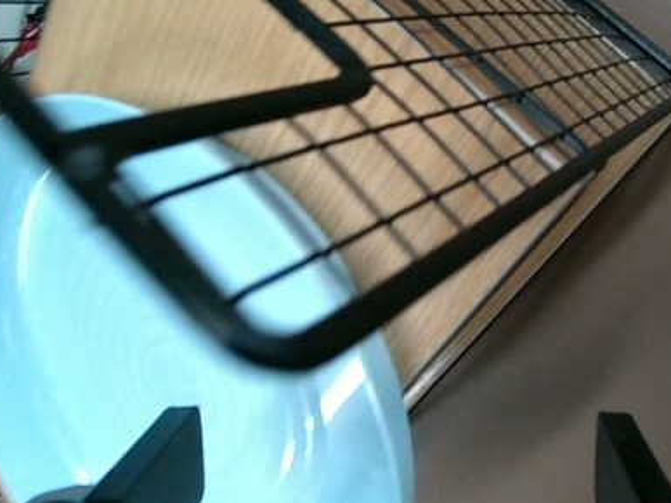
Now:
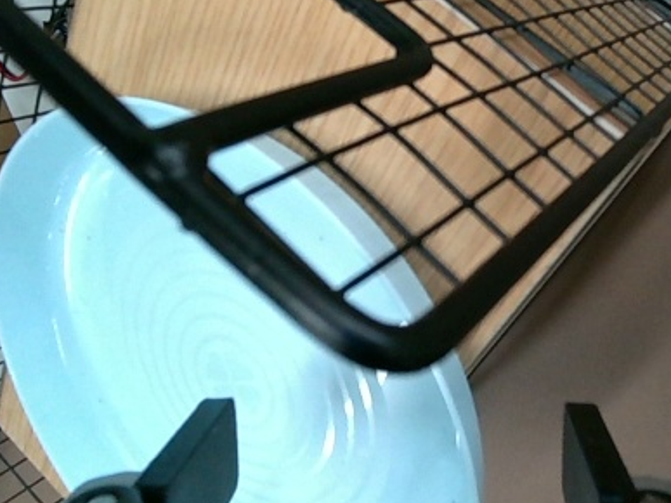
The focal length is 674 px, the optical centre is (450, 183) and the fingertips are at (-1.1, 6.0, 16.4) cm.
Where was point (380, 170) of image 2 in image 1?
[308, 182]
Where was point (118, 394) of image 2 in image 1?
[64, 392]
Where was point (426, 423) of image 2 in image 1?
[360, 437]
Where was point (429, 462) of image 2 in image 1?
[361, 476]
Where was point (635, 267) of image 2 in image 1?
[593, 300]
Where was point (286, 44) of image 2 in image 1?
[251, 55]
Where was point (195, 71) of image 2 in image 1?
[161, 75]
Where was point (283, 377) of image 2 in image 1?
[226, 382]
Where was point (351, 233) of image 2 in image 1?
[283, 236]
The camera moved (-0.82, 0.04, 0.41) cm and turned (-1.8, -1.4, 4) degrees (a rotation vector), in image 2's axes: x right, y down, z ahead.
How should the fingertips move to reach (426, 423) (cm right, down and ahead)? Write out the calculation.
In image 1: (360, 437)
Lens distortion: small
With the camera's turn undone = (360, 437) rotated by (1.8, 1.4, -4) degrees = (395, 417)
Parallax in x = 395 - 426 = -31 px
Pixels from centre = 395 - 450 = -55 px
Depth = (focal length × move right - pixels from centre × move ahead) / parallax = (674 × (-0.82) - (-55) × 0.41) / (-31) = (-552.68 - (-22.55)) / (-31) = -530.13 / (-31) = 17.1 cm
Right of the camera = (x - centre x) × depth / focal length = (426 - 450) × 17.1 / 674 = -0.6 cm
Down from the camera = (y - centre y) × depth / focal length = (423 - 183) × 17.1 / 674 = 6.1 cm
Offset = (right, down, depth) - fingertips = (-0.6, 6.1, 17.1) - (-1.1, 6.0, 16.4) = (0.5, 0.1, 0.7) cm
Between the fingers? maybe
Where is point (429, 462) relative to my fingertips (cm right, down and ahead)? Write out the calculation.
In image 1: (361, 476)
Lens distortion: small
With the camera's turn undone = (361, 476) rotated by (1.8, 1.4, -4) degrees = (398, 455)
Parallax in x = 398 - 429 = -31 px
Pixels from centre = 398 - 450 = -52 px
Depth = (focal length × move right - pixels from centre × move ahead) / parallax = (674 × (-0.82) - (-52) × 0.41) / (-31) = (-552.68 - (-21.32)) / (-31) = -531.36 / (-31) = 17.1 cm
Right of the camera = (x - centre x) × depth / focal length = (429 - 450) × 17.1 / 674 = -0.5 cm
Down from the camera = (y - centre y) × depth / focal length = (462 - 183) × 17.1 / 674 = 7.1 cm
Offset = (right, down, depth) - fingertips = (-0.5, 7.1, 17.1) - (-1.1, 6.0, 16.4) = (0.6, 1.1, 0.7) cm
Between the fingers? maybe
